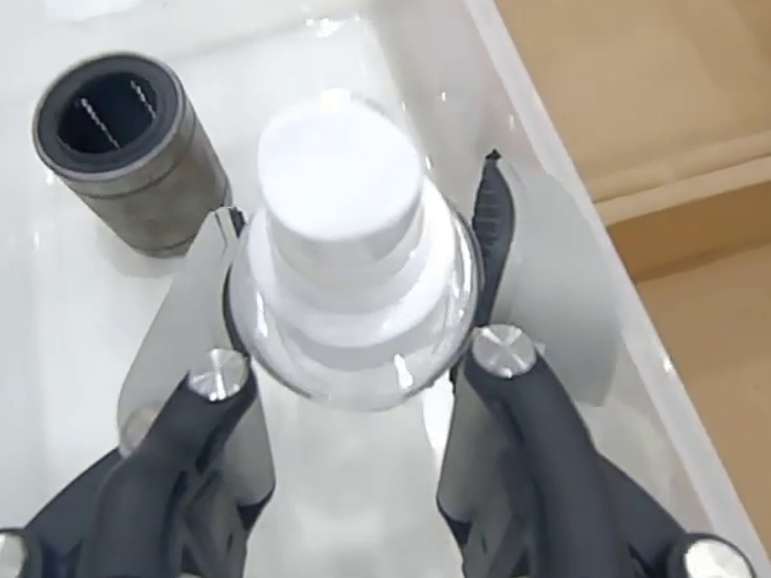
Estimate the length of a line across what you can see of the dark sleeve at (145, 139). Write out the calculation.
Physical size ≈ 4.9 cm
Endpoints: (83, 201), (188, 97)
Size in pixels = √((188 - 83)² + (201 - 97)²) = 148 px
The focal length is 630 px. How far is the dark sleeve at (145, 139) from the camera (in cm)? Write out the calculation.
Distance from the camera = focal length × physical size / size in pixels = 630 × 4.9 / 148 = 20.9 cm
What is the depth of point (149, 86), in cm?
21.5
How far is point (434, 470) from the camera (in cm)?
22.6
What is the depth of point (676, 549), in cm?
7.0
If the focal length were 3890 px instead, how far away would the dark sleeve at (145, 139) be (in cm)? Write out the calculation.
Distance from the camera = focal length × physical size / size in pixels = 3890 × 4.9 / 148 = 128.8 cm
